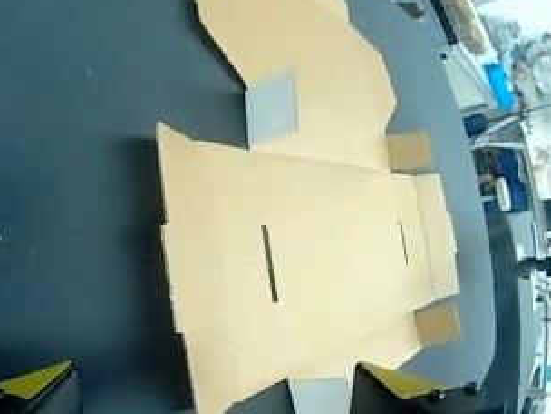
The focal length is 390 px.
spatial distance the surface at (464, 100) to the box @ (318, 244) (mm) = 3663
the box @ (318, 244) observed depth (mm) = 263
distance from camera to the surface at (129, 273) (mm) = 159
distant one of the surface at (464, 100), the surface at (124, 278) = surface at (464, 100)
